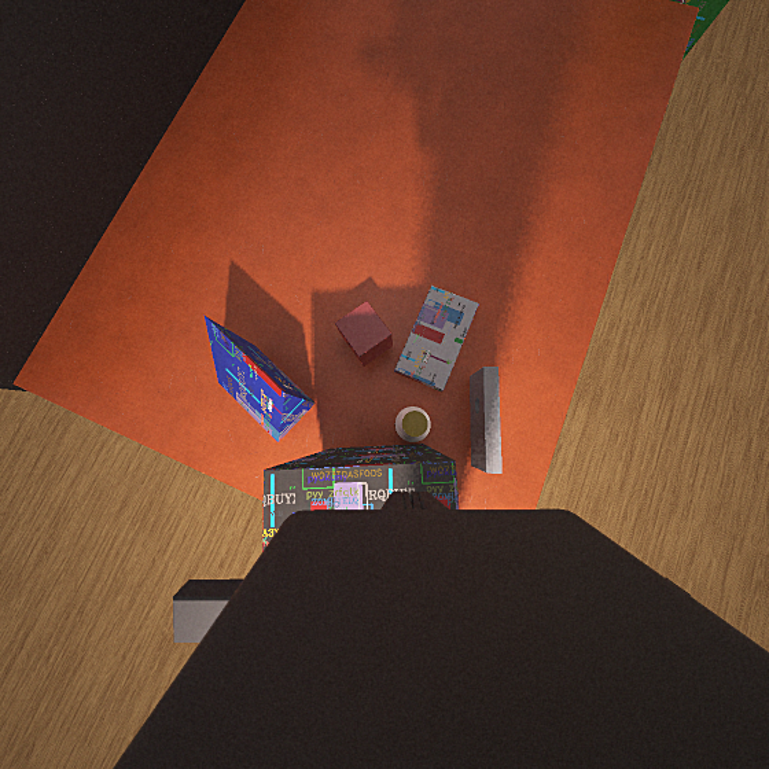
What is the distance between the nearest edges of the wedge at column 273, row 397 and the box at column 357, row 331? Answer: around 0.099 m
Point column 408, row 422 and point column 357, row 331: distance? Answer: around 0.161 m
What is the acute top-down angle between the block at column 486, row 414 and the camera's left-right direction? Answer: around 88°
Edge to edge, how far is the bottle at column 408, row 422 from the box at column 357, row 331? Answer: around 0.098 m
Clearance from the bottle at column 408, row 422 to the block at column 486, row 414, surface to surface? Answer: around 0.074 m
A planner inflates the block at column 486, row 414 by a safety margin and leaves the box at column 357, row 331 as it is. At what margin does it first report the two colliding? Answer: around 0.135 m
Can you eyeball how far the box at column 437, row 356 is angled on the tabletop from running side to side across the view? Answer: around 66°
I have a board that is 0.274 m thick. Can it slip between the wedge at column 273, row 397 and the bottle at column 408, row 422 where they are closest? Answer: no
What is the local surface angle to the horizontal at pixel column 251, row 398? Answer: around 57°
